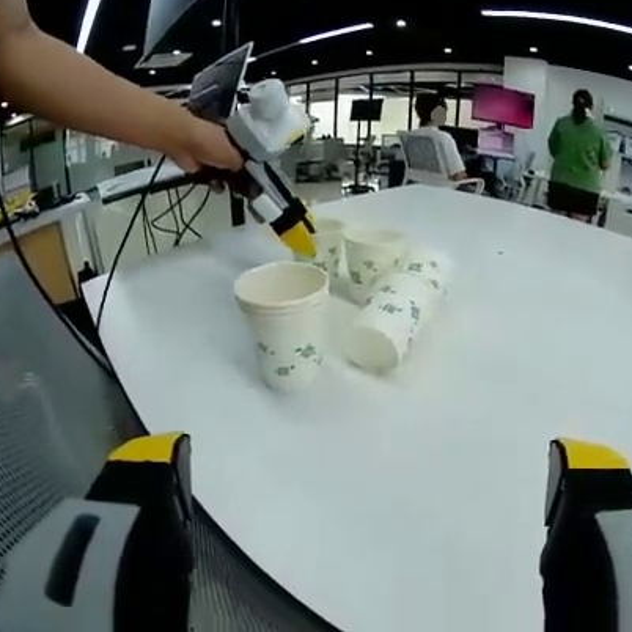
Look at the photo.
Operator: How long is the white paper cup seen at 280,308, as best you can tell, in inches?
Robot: 4.3
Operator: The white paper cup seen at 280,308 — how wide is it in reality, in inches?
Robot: 2.3
